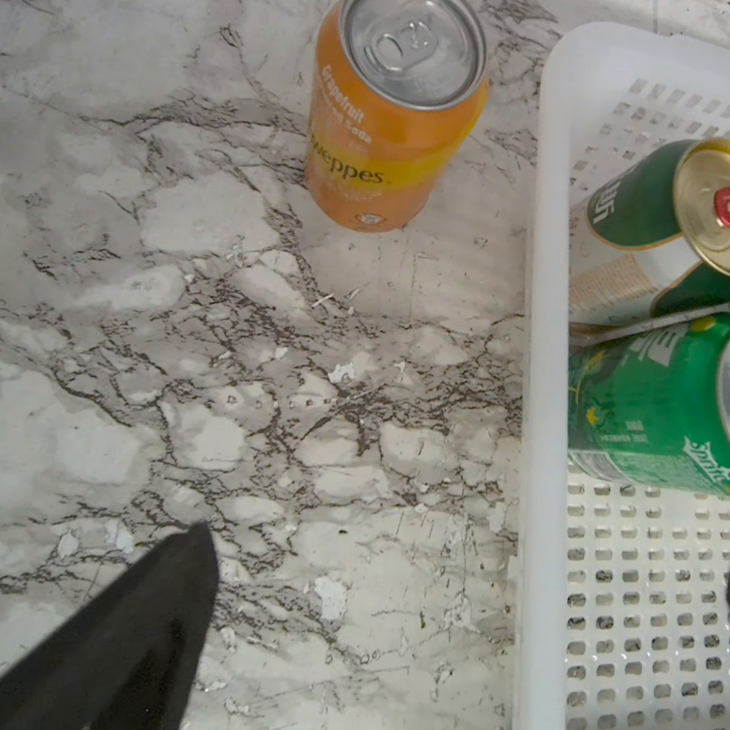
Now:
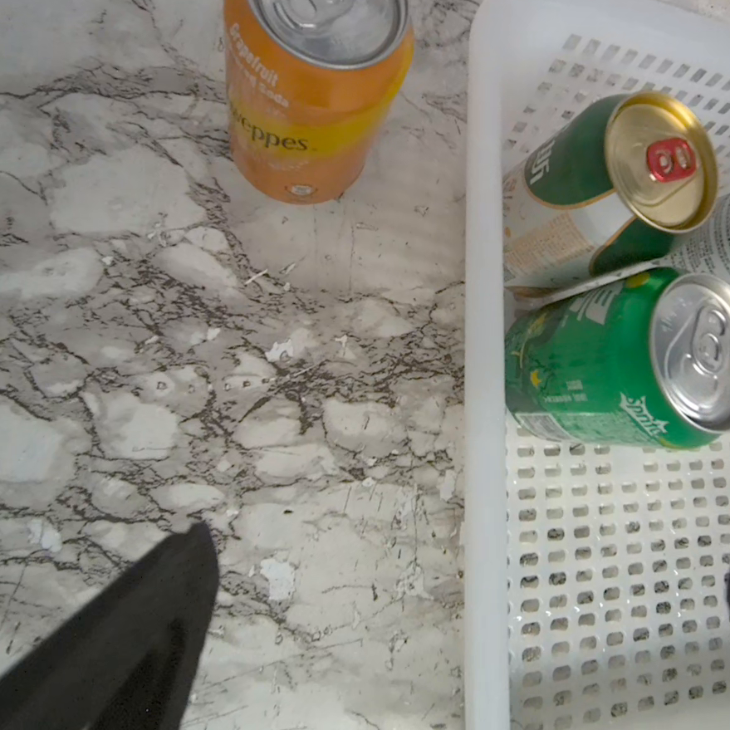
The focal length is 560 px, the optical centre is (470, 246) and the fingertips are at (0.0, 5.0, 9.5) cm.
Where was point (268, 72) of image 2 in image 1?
[355, 111]
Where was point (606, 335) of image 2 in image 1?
[670, 377]
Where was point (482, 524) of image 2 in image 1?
[539, 556]
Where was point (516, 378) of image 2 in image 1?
[572, 414]
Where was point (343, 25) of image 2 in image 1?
[425, 68]
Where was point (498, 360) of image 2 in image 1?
[562, 395]
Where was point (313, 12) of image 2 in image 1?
[399, 57]
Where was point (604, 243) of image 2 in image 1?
[668, 285]
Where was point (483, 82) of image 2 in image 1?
[553, 124]
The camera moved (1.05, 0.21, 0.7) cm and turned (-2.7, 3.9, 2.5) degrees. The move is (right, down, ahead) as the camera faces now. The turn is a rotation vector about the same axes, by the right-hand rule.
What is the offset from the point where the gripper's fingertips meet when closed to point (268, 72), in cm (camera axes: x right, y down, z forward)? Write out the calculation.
Same point in image 1: (355, 111)
Lens distortion: small
With the camera's turn undone = (355, 111) rotated by (2.7, -3.9, -2.5) degrees = (306, 86)
Parallax in x = 306 - 268 = 38 px
Pixels from centre = 306 - 470 = -164 px
Depth = (focal length · move right - pixels from centre · move ahead) / parallax = (560 · 1.05 - (-164) · 0.7) / 38 = (588 - (-114.8)) / 38 = 702.8 / 38 = 18.5 cm
Right of the camera ≈ -6.7 cm
Down from the camera ≈ -5.4 cm
From the fingertips = (right, down, depth) - fingertips = (-6.7, -5.4, 18.5) - (0.0, 5.0, 9.5) = (-6.7, -10.4, 9.0) cm
Is that point where the fingertips would close? no
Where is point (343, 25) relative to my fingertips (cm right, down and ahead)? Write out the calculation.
Same point in image 1: (425, 68)
Lens distortion: small
With the camera's turn undone = (425, 68) rotated by (2.7, -3.9, -2.5) degrees = (377, 40)
Parallax in x = 377 - 343 = 34 px
Pixels from centre = 377 - 470 = -93 px
Depth = (focal length · move right - pixels from centre · move ahead) / parallax = (560 · 1.05 - (-93) · 0.7) / 34 = (588 - (-65.1)) / 34 = 653.1 / 34 = 19.2 cm
Right of the camera ≈ -4.4 cm
Down from the camera ≈ -7.1 cm
From the fingertips = (right, down, depth) - fingertips = (-4.4, -7.1, 19.2) - (0.0, 5.0, 9.5) = (-4.4, -12.1, 9.7) cm
Is that point where the fingertips would close? no
